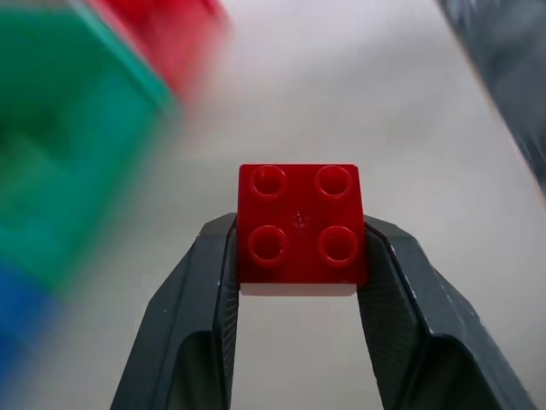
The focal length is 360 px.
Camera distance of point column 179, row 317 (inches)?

2.4

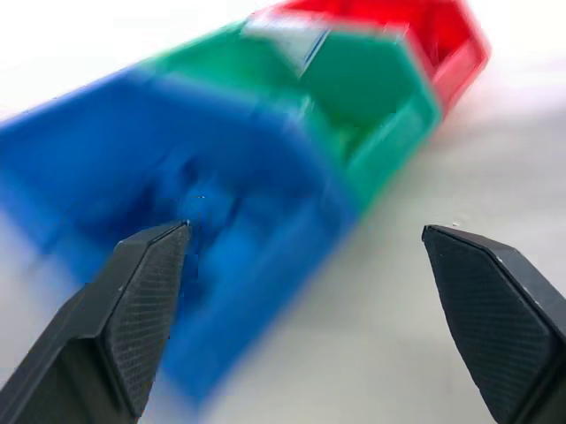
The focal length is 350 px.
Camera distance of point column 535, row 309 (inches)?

2.4

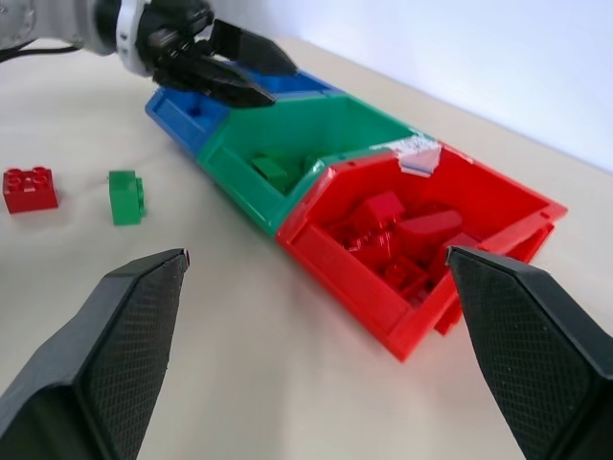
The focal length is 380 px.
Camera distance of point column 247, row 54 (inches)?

11.9

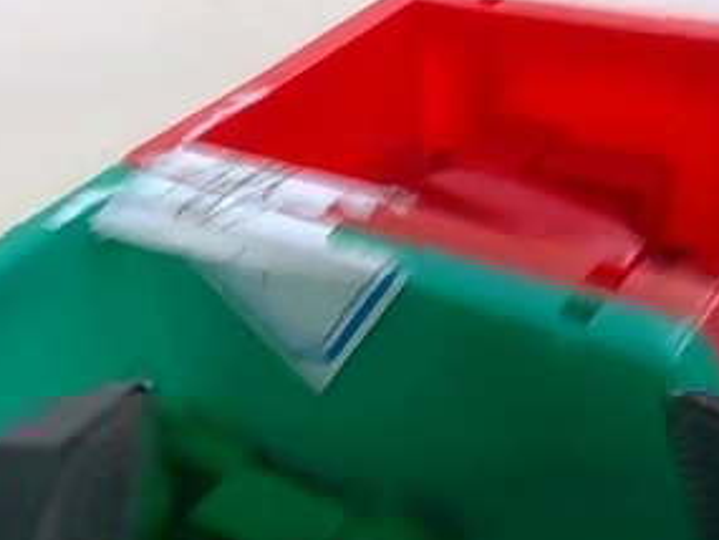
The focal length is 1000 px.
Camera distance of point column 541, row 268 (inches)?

7.2

